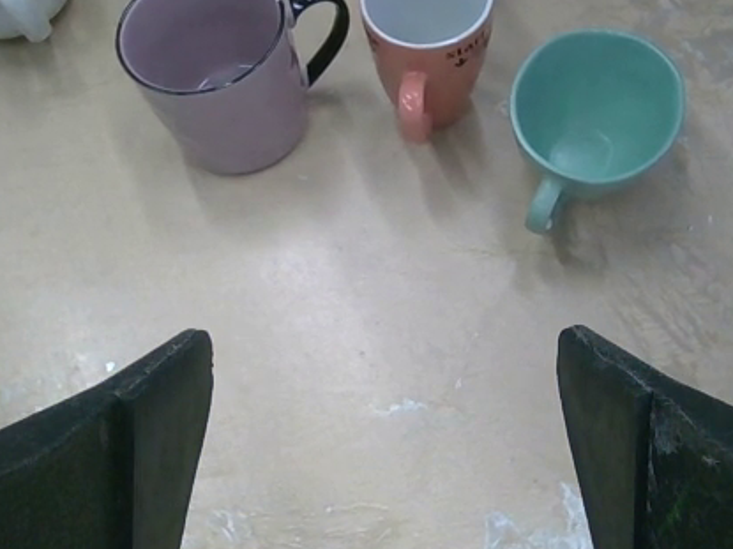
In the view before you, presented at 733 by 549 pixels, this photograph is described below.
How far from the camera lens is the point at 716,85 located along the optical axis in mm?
412

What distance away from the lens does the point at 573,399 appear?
137 millimetres

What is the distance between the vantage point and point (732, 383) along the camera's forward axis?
0.343m

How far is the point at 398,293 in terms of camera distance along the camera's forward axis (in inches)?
15.04

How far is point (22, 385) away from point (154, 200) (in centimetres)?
12.8

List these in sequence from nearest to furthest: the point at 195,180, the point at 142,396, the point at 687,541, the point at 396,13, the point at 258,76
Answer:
the point at 687,541 → the point at 142,396 → the point at 258,76 → the point at 396,13 → the point at 195,180

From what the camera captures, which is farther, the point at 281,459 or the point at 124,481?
the point at 281,459

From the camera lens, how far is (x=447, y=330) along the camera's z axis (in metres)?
0.371

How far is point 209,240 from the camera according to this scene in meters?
0.408

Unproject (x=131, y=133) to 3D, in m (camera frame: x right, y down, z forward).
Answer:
(-0.150, -0.090, 0.444)

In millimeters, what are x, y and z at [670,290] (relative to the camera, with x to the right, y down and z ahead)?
(163, 8, 365)

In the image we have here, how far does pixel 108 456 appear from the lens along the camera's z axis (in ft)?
0.318

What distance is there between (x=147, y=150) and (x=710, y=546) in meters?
0.415

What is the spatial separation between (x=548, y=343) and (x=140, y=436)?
0.938 feet

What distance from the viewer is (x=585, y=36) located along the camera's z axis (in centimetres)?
36.4

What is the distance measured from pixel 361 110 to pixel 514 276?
0.472 ft

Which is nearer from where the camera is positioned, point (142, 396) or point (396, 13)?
point (142, 396)

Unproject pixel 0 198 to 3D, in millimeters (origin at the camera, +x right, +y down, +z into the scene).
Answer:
(-228, -47, 436)

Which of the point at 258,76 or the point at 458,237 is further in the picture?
the point at 458,237

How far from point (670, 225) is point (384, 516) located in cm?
22.1

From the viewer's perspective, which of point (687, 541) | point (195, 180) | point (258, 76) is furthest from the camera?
point (195, 180)

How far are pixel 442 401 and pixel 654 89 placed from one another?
0.198 meters

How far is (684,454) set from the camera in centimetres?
8.5
